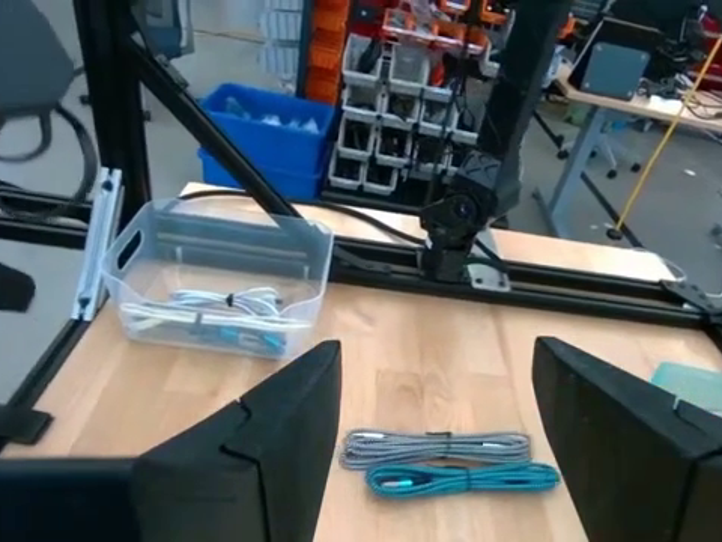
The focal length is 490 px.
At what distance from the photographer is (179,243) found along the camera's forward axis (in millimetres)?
553

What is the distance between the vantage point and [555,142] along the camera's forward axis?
353.6cm

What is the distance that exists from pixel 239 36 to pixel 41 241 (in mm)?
3522

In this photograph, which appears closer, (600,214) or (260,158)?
(260,158)

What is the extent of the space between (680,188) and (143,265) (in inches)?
153.80

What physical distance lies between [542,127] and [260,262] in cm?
380.4

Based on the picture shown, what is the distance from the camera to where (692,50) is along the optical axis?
7.544 feet

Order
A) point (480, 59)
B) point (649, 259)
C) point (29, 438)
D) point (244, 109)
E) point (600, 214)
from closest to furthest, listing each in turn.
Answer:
point (29, 438) < point (649, 259) < point (480, 59) < point (244, 109) < point (600, 214)

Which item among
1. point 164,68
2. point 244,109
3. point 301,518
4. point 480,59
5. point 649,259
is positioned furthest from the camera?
point 244,109

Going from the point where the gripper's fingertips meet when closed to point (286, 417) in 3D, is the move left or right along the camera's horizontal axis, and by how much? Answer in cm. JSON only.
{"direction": "left", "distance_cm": 2.7}

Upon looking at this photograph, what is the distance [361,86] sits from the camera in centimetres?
205.7

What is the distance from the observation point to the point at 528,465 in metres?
0.402

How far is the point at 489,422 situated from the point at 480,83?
194.0 cm

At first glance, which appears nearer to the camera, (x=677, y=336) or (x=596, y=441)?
(x=596, y=441)

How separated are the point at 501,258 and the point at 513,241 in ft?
0.237

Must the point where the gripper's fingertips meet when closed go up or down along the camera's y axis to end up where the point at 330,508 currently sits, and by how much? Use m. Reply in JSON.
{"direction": "down", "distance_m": 0.160}

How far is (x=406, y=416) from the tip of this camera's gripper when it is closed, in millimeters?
354

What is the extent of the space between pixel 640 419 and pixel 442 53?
84.22 inches

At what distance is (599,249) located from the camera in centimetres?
74.6

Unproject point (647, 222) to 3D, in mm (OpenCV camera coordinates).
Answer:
(1770, -302, 2877)

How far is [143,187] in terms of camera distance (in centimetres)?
51.9

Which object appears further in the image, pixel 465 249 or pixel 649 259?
pixel 649 259

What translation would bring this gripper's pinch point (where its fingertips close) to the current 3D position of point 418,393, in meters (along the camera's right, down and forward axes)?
(0.040, 0.100, 0.357)

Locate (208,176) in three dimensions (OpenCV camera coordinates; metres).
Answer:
(-0.651, -0.403, 2.114)

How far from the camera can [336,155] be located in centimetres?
219.4

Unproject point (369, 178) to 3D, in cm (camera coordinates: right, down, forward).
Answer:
(4.1, -42.5, 223.4)

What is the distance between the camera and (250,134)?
2038 millimetres
